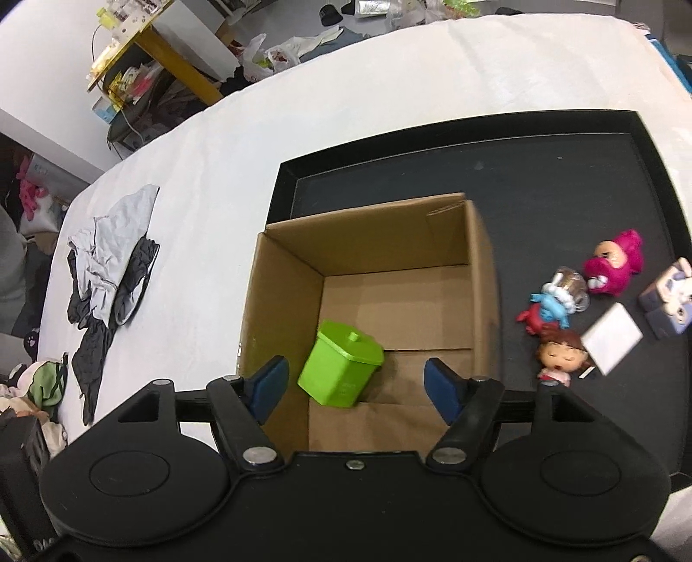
The depth at the surface at column 557, row 306 is 8.0 inches.
The 3D distance between the surface at column 412, row 95 and the surface at column 538, row 397 comes to 15.3 inches.
Of the surface at column 208, row 252 and the surface at column 530, row 116, the one nearer the lens is the surface at column 530, row 116.
From the camera's viewpoint, the farther of the surface at column 538, row 397 and the surface at column 383, row 63 is the surface at column 383, row 63.
Along the camera's viewing axis, the surface at column 412, row 95 is 13.9 inches out.
The surface at column 208, row 252 and the surface at column 287, row 97 sit about 11.2 inches from each other.
The range from the camera to the surface at column 287, row 97 is 18.1 inches.
